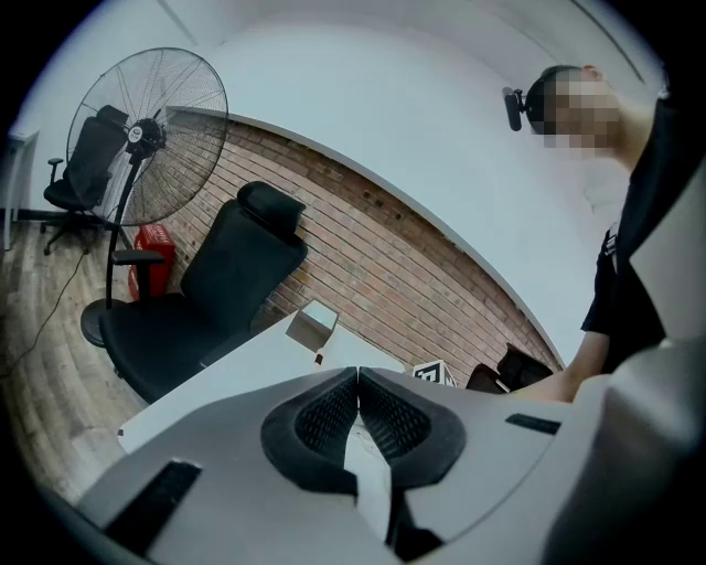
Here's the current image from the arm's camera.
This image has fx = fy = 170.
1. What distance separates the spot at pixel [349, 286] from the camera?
83.5 cm
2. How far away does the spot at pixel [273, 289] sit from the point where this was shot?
68.6 cm
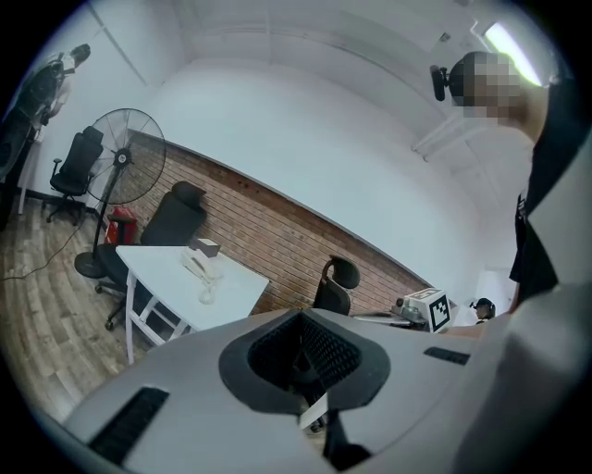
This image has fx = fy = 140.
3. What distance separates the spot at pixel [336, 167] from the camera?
110.8 cm
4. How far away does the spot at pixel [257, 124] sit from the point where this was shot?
106.4 cm
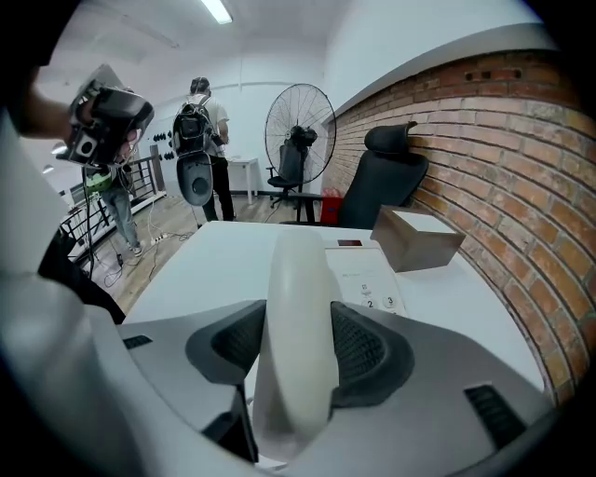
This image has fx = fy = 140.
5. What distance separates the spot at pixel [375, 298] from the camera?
14.8 cm
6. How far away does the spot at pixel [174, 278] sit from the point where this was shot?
20.3 cm
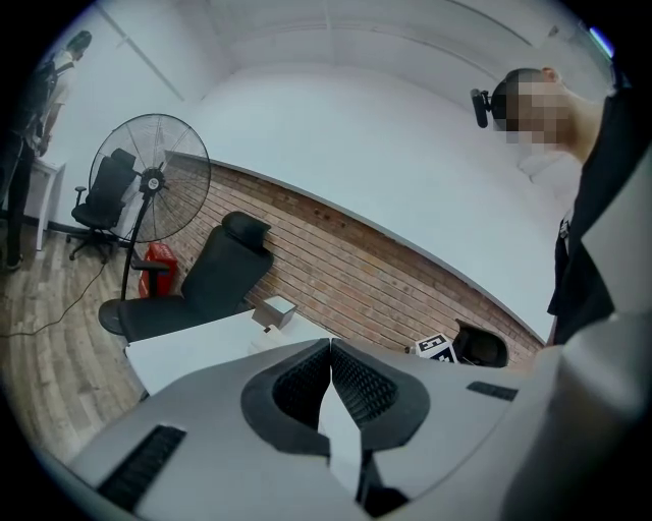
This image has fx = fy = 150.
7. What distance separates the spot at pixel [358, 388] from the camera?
7.0 cm
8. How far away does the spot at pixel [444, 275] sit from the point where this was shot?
86.4 cm
